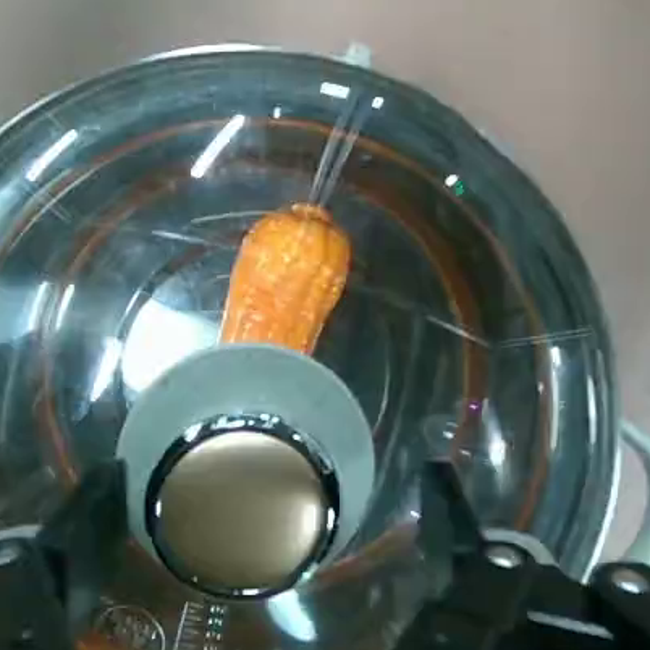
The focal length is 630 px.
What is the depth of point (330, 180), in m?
0.231
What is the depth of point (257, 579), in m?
0.140
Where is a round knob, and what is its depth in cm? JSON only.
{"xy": [240, 506], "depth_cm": 13.9}
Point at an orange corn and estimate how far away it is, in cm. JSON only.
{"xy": [283, 280], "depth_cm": 23.8}
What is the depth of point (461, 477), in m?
0.233
